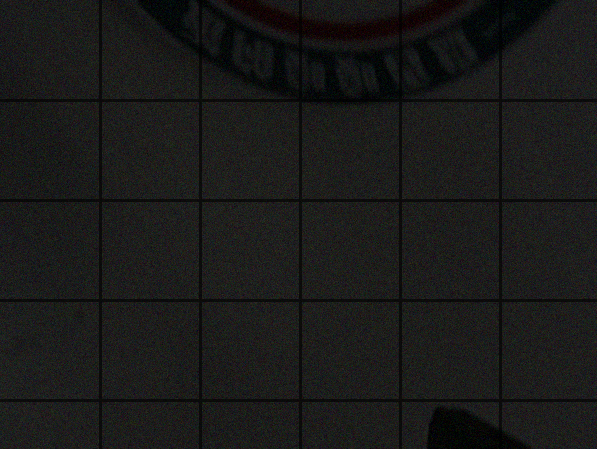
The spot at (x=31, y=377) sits 27.1 cm from the camera.
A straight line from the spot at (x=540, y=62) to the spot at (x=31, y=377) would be 22.0 cm long.
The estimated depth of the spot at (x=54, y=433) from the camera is 27.8 cm.
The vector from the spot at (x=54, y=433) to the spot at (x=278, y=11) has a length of 16.4 cm.
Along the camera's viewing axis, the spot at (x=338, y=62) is 27.5 cm out.
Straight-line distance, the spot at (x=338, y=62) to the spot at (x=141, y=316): 10.9 cm.
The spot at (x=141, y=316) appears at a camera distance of 28.1 cm.
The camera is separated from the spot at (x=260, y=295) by 29.7 cm.
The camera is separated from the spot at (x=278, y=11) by 27.0 cm.
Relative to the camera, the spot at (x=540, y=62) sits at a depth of 32.0 cm.
